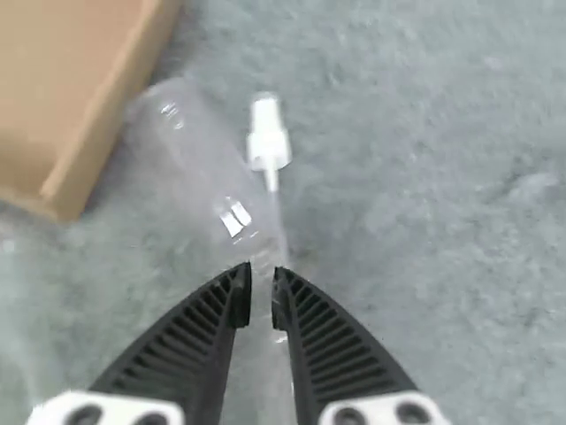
**Does point column 468, row 399 or point column 42, row 163 sit farther from the camera? Tell me briefly.**
Point column 468, row 399 sits farther back.

**From the camera's point of view, is point column 541, row 102 or point column 88, row 154 farther away? Tell me briefly.**
Point column 541, row 102.

**How long would a straight line from point column 42, row 163 to point column 166, row 369 be? Tell me briefly.**
That's roughly 16.1 centimetres.

**Which one is farther, camera-wise: point column 133, row 304 or point column 166, row 369? Tell me briefly.**
The more distant is point column 133, row 304.

**Find the depth of point column 188, row 195. Tell me briefly.**
Close to 21.9 centimetres.

